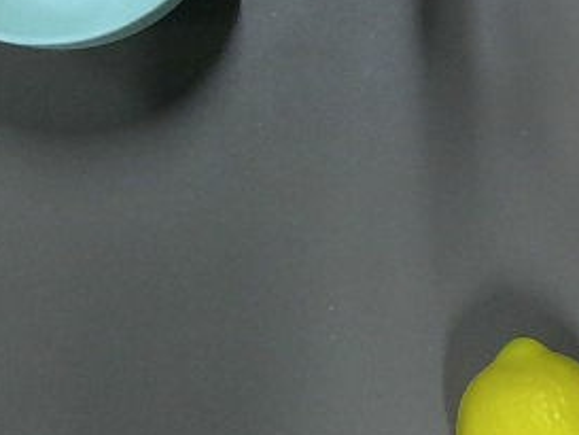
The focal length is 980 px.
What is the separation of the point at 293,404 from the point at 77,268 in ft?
0.345

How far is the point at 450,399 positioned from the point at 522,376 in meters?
0.056

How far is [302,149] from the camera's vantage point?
1.379 feet

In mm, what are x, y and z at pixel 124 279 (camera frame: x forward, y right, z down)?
(421, -67, 25)

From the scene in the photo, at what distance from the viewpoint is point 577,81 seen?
413 mm

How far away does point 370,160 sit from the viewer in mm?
417

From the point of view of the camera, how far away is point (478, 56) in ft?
1.373

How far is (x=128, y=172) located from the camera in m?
0.426

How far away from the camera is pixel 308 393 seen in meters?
0.409

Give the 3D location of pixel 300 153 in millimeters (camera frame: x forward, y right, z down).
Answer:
(420, 5, -27)

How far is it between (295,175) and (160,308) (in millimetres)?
78

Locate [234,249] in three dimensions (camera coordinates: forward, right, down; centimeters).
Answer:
(41.8, -2.2, 1.3)

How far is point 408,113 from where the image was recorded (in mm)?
418

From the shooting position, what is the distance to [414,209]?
41.4cm

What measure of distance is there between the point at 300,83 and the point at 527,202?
4.34 inches

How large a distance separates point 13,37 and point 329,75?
127 millimetres

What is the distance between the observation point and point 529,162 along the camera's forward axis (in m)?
0.411

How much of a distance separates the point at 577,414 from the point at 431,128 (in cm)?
13.8
